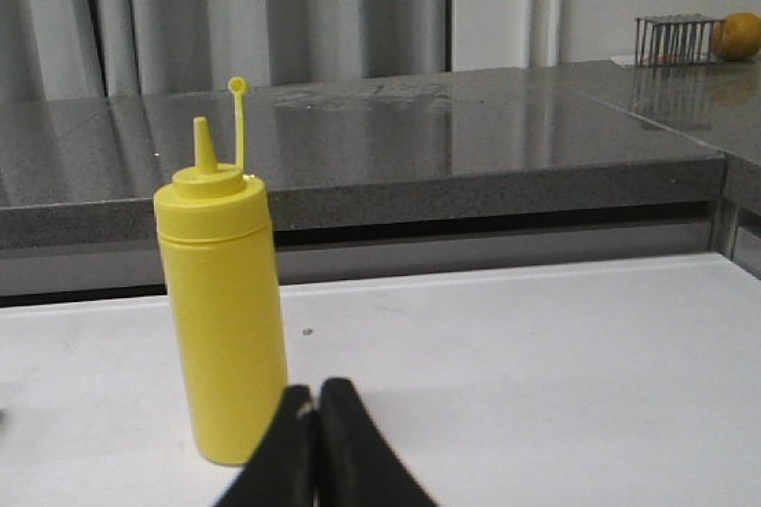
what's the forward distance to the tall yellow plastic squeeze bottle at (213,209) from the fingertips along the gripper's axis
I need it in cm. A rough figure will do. Around 22 cm to go.
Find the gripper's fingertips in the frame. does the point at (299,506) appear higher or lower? In the frame, the point at (299,506) appears lower than the gripper's fingertips.
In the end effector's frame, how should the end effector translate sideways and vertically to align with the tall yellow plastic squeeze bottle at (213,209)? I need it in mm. You'd move 53 mm left and 27 mm down.
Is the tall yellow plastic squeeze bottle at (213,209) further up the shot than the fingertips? Yes.
